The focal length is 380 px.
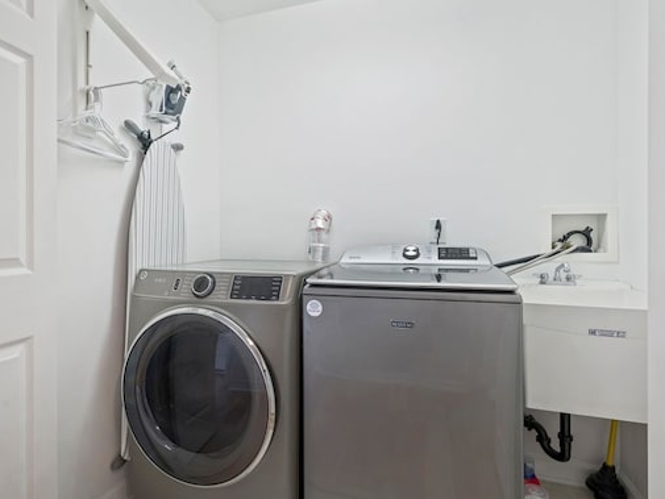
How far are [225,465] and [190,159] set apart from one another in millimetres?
1473

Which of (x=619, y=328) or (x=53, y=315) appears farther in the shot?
(x=619, y=328)

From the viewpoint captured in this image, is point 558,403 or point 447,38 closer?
point 558,403

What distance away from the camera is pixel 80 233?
1.33 meters

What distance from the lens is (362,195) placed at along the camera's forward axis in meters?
2.09

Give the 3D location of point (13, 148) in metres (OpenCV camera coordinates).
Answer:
(-0.87, -0.28, 0.96)

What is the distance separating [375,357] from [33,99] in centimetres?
128

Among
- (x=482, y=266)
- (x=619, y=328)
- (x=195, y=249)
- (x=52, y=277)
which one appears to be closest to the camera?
(x=52, y=277)

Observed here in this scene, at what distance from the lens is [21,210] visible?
3.25ft

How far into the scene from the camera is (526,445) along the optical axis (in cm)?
188

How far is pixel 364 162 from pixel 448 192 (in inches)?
18.5

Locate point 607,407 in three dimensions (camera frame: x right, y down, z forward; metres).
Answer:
(0.90, 0.52, 1.34)

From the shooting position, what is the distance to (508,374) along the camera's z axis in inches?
46.1

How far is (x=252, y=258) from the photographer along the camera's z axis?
224 centimetres

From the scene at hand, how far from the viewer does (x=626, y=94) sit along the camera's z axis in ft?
5.65

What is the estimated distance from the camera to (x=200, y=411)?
4.48ft

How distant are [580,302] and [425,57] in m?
1.38

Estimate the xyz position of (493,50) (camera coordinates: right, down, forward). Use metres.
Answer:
(0.79, -0.99, 1.92)

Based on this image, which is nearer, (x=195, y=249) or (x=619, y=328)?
(x=619, y=328)

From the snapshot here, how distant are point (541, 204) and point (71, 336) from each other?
208 cm

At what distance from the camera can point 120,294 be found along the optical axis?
1.51 metres

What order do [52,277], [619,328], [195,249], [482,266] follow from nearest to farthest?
[52,277]
[619,328]
[482,266]
[195,249]

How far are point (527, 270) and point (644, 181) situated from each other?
1.87 ft
